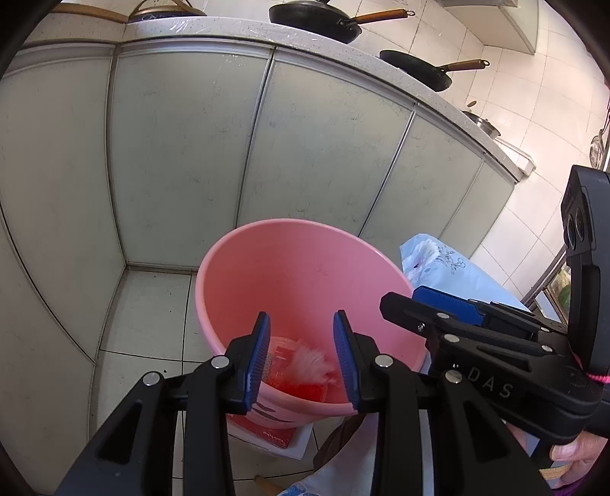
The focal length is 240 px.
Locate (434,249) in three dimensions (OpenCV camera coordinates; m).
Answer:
(0.209, -0.015, 0.334)

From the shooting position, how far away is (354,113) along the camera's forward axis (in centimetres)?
48.7

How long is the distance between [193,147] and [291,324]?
0.450 meters

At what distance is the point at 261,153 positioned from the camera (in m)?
0.521

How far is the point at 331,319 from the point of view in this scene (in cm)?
34.8

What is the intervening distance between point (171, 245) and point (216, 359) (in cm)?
67.4

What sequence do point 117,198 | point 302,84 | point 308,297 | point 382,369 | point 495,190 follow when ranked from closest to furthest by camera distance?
point 382,369 < point 308,297 < point 302,84 < point 117,198 < point 495,190

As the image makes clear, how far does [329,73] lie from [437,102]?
31.8 cm

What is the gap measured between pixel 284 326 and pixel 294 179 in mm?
385

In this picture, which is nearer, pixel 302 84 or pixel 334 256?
pixel 334 256

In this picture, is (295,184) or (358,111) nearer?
(358,111)

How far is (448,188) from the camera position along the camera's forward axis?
27.54 inches

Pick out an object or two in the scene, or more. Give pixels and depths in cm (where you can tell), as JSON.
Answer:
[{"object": "speckled worktop", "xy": [305, 38]}, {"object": "tiled floor", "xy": [149, 305], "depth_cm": 60.2}]

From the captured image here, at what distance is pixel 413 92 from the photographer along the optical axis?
17.58 inches

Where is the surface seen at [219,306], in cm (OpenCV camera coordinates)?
(-7.7, 4.3, 20.3)

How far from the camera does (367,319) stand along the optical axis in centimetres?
29.3

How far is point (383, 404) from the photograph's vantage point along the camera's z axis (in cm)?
6.3

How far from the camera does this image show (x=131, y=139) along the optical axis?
0.397 meters
